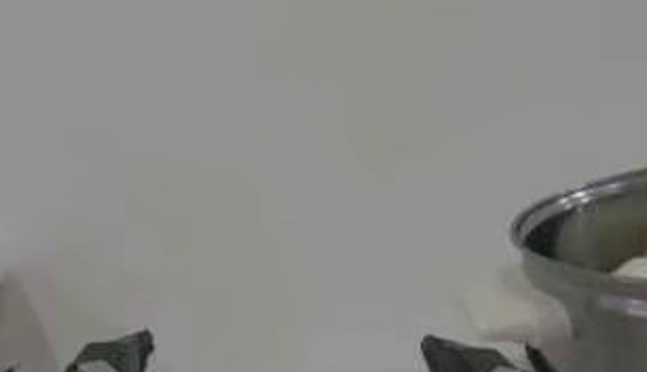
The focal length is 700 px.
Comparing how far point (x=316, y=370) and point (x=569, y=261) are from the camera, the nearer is point (x=569, y=261).
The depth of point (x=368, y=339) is 74.9cm.
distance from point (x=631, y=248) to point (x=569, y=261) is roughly 5.7cm
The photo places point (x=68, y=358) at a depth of 75.8cm.
